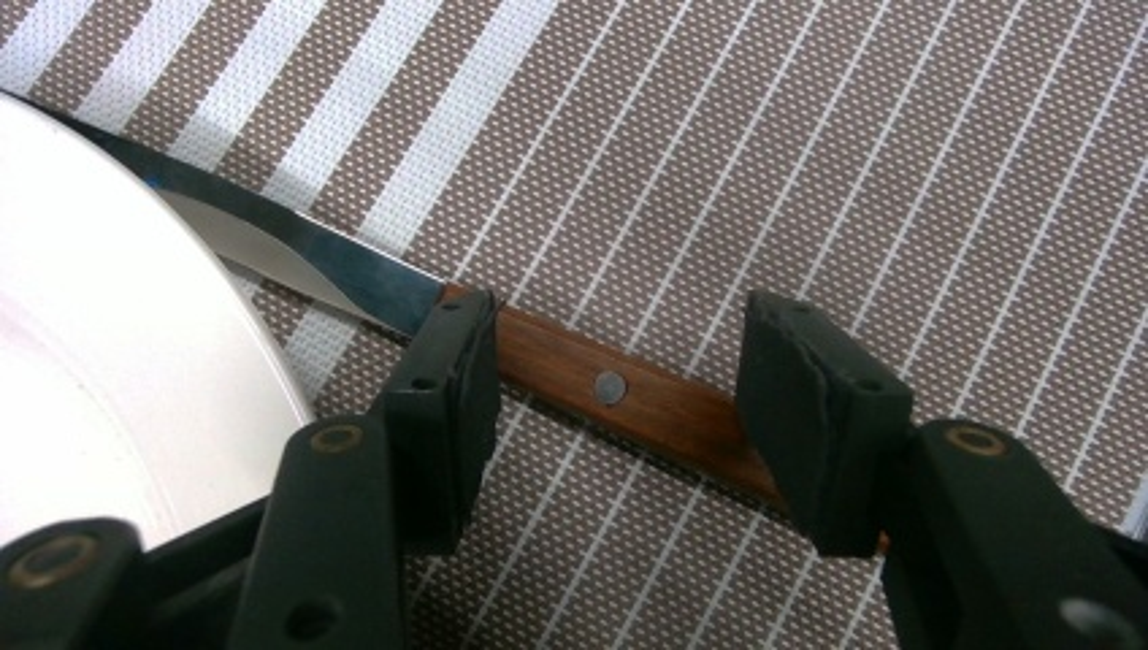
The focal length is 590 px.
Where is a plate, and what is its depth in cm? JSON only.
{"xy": [152, 399], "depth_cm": 8.9}
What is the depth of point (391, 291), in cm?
11.9
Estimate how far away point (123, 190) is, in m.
0.088
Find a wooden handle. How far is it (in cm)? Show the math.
Location: (672, 413)
Endpoints: (628, 438), (660, 369)
Size in pixels = √((660 − 628)² + (438 − 369)²) = 76 px
True size ≈ 1.4 cm
Depth = focal length × true size ÷ size in pixels = 590 × 1.4 ÷ 76 = 10.9 cm
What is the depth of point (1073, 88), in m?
0.128
